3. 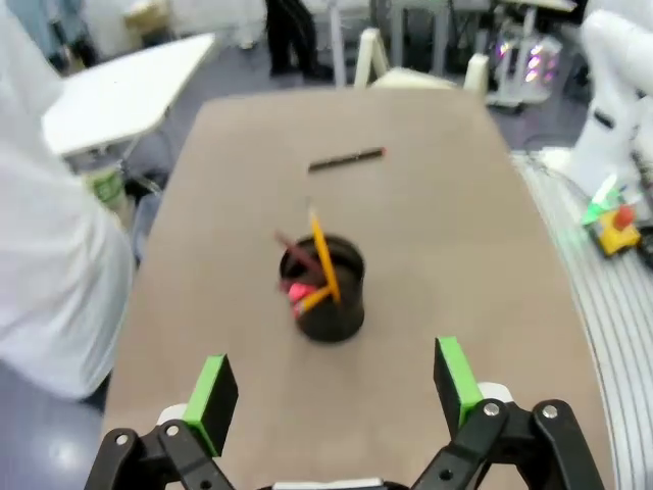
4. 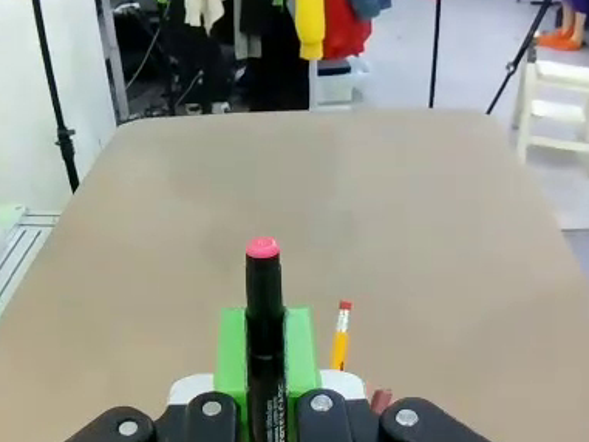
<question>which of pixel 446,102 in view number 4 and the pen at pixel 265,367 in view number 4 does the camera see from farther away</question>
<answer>pixel 446,102 in view number 4</answer>
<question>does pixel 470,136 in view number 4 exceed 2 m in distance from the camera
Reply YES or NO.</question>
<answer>NO</answer>
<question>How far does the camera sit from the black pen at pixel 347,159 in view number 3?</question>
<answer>~0.59 m</answer>
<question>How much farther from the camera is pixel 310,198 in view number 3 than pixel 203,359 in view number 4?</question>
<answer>0.07 m</answer>
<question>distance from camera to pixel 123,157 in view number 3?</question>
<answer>~1.93 m</answer>
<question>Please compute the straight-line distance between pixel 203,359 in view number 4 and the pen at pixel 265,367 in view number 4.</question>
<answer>~0.36 m</answer>
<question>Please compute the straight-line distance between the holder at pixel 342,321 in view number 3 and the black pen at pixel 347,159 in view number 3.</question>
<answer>~0.31 m</answer>
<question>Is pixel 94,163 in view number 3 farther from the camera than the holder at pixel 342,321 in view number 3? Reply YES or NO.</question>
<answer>YES</answer>
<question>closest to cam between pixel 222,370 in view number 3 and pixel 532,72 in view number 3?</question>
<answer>pixel 222,370 in view number 3</answer>
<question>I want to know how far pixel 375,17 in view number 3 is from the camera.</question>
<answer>~2.45 m</answer>
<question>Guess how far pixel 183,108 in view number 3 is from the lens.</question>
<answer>~2.54 m</answer>
